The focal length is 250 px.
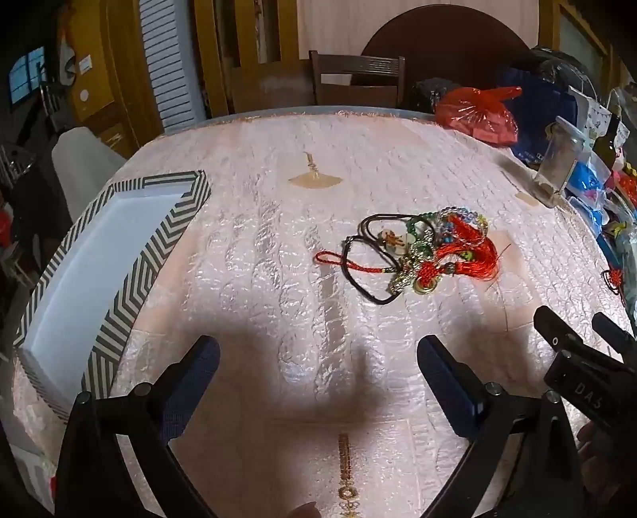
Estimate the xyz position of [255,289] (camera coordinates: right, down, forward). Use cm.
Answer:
(-5.6, 1.9, 20.9)

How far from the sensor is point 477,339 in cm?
17.2

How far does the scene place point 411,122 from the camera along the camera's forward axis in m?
0.484

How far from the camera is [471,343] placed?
0.171m

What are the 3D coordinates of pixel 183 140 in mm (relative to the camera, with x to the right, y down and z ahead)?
(-330, -309, 470)

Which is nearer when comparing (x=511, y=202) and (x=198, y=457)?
(x=198, y=457)

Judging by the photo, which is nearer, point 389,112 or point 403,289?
point 403,289

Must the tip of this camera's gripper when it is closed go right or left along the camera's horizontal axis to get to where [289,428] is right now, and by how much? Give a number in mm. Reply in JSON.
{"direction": "left", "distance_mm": 20}

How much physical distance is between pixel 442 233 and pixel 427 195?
0.096 meters

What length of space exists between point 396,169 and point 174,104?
112.5 cm

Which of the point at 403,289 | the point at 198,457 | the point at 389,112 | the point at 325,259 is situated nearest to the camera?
the point at 198,457

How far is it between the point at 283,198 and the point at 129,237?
22.0 centimetres

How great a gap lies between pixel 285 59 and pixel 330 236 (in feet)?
3.151

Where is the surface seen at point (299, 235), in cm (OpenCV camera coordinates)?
(-2.0, -3.3, 25.0)

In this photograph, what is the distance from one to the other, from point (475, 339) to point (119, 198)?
0.545 meters

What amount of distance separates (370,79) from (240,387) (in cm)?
116.4

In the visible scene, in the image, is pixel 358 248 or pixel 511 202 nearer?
pixel 358 248

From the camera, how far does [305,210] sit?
0.276 meters

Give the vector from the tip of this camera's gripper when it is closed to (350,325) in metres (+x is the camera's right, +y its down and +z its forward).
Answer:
(0.025, 0.010, 0.057)

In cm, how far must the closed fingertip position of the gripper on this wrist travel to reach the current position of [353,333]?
6.1

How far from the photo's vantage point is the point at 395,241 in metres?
0.236

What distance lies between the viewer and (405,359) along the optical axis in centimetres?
16.8

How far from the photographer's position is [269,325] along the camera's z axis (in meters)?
0.189

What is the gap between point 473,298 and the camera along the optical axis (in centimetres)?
19.7

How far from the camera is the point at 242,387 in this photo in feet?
0.512

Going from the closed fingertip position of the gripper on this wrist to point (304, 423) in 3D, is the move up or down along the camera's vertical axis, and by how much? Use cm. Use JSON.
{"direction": "down", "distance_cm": 7.0}

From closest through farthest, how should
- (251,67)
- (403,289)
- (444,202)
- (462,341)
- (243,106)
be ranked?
(462,341) < (403,289) < (444,202) < (251,67) < (243,106)
